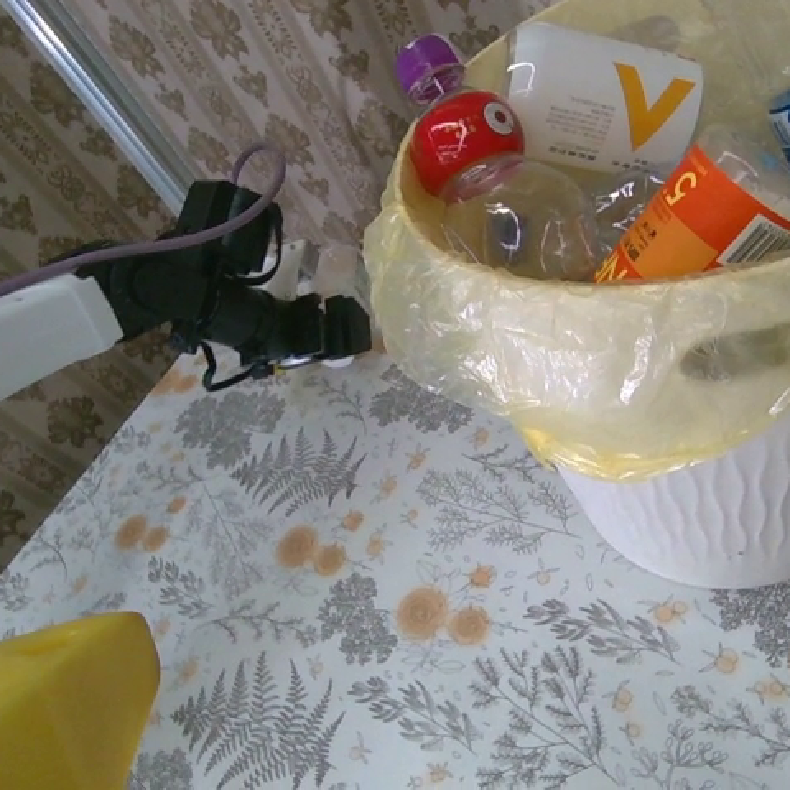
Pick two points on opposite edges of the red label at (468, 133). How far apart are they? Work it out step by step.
Physical span ≈ 5.4 cm
Edges: (412, 162), (512, 111)
Span in the image = √((512 − 412)² + (162 − 111)²) = 112 px
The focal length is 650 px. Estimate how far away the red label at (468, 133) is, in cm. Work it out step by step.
Depth = focal length × physical span ÷ span in the image = 650 × 5.4 ÷ 112 = 31.3 cm
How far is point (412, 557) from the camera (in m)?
0.53
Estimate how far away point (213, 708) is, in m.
0.50
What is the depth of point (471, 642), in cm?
46.4
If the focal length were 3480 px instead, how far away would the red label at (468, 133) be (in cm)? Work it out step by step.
Depth = focal length × physical span ÷ span in the image = 3480 × 5.4 ÷ 112 = 167.8 cm
